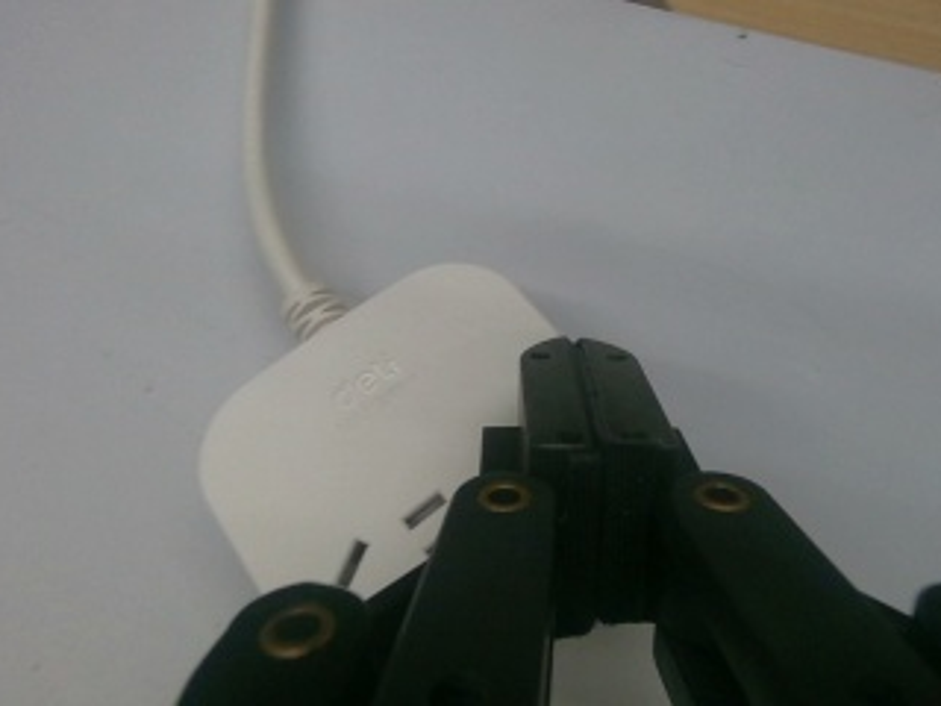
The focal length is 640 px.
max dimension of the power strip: 0.07 m
